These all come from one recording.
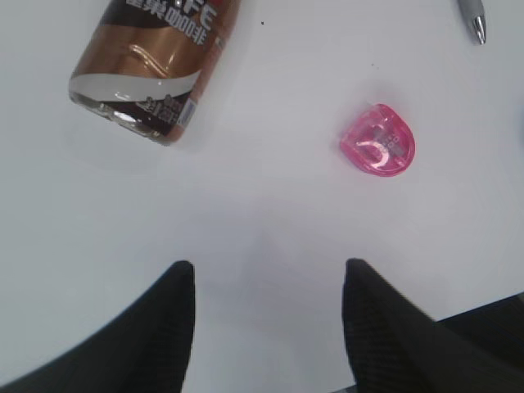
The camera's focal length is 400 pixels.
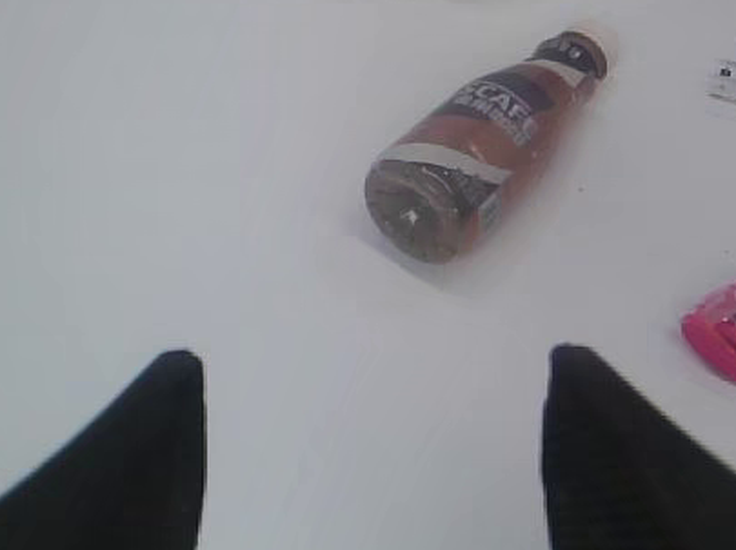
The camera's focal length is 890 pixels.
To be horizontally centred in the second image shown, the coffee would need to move left.
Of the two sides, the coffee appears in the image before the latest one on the left.
